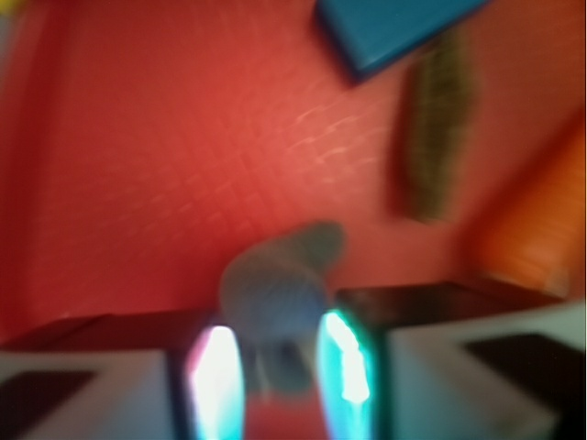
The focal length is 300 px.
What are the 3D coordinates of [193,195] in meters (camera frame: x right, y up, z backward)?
(-0.033, 0.011, -0.119)

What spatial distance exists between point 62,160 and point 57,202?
1.7cm

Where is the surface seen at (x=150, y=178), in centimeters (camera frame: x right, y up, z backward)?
(-5.1, 1.8, -11.8)

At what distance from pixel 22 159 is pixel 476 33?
183mm

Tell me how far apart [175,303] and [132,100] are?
0.082 meters

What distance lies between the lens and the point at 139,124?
115mm

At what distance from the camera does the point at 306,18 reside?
0.355 feet

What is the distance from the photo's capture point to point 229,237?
11.9 centimetres

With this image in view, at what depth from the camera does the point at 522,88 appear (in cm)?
10.9

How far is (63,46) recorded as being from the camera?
0.108 meters

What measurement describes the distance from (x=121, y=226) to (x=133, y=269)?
18mm

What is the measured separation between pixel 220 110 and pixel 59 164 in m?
0.070

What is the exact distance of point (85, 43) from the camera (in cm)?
11.0

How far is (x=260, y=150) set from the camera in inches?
4.57

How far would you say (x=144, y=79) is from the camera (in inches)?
4.43

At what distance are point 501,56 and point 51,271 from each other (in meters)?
0.203

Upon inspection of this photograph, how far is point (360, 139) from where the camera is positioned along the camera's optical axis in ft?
0.374

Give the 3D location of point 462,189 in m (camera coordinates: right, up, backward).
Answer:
(0.071, 0.014, -0.114)
